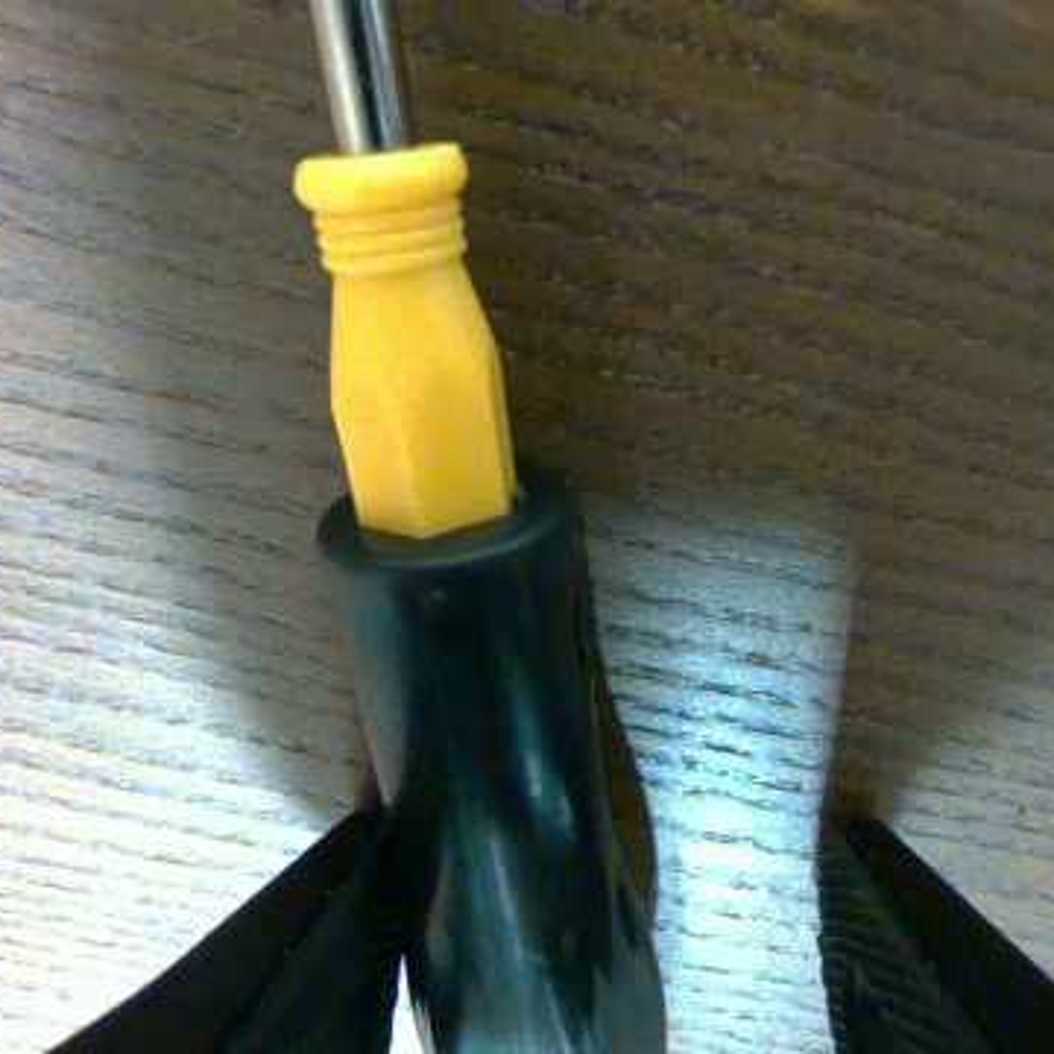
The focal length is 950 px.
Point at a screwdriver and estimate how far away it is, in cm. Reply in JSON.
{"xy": [452, 546], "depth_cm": 6.4}
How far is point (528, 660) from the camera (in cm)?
6.7
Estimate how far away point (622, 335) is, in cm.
7.3
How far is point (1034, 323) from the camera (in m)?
0.072
